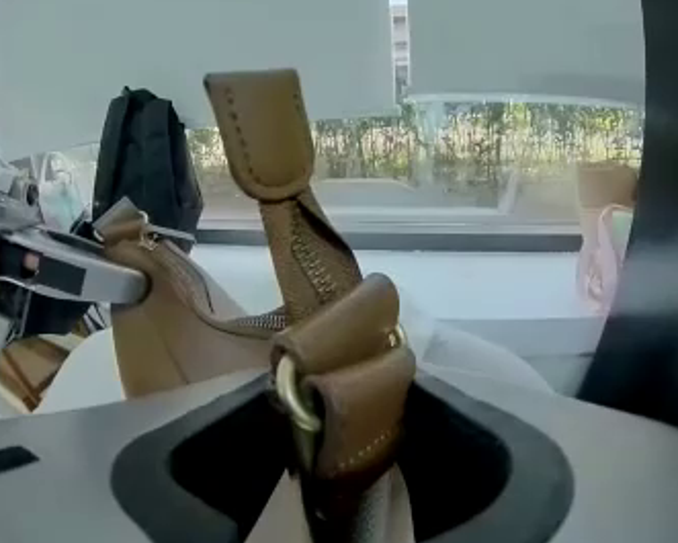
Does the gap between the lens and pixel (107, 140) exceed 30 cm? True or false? true
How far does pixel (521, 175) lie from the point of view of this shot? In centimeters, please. 84.4 cm
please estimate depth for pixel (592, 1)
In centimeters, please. 37.0 cm
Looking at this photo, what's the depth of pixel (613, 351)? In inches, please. 17.0 in
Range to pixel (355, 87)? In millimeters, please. 606 mm
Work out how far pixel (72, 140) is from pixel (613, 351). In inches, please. 60.8 in
